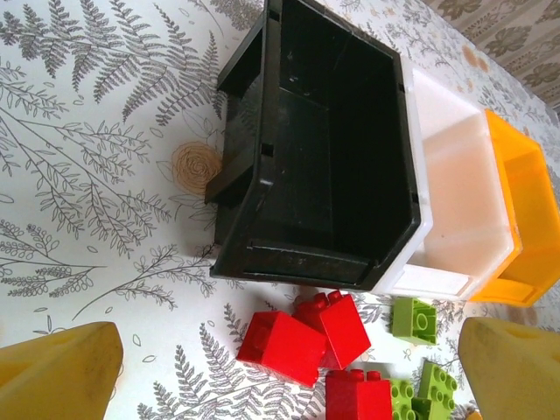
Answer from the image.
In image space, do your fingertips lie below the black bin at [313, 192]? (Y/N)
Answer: Y.
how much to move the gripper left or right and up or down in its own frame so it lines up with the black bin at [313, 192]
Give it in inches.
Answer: Shift 0.9 inches to the right and 1.4 inches down.
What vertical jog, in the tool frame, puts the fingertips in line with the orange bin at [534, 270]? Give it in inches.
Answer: You'd move 5.6 inches down.
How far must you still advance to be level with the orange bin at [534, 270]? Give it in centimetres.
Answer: About 22.6 centimetres.
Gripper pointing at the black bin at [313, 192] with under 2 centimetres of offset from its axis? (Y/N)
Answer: N
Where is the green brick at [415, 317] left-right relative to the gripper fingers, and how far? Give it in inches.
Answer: It comes to 4.2 inches to the right.
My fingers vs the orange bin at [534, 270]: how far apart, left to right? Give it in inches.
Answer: Looks like 10.4 inches to the right.
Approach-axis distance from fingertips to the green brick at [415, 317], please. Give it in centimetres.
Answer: About 14.4 centimetres along the axis.
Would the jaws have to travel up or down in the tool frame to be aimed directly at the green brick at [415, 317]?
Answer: It's down.
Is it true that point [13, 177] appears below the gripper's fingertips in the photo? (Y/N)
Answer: N.
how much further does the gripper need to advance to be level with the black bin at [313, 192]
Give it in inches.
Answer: About 7.4 inches.
